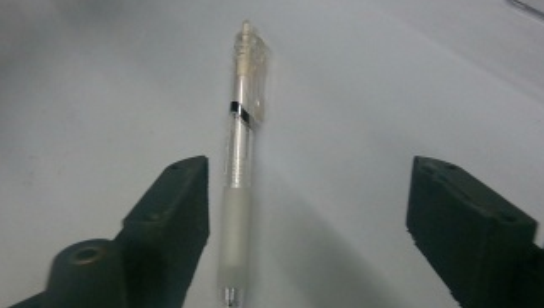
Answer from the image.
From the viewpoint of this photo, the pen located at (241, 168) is 17cm away.
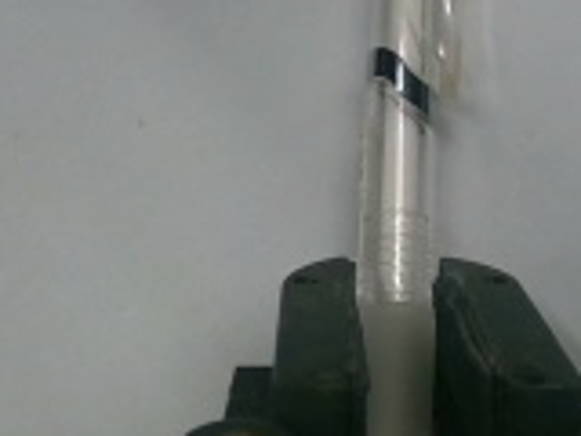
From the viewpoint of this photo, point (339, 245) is 11cm away.
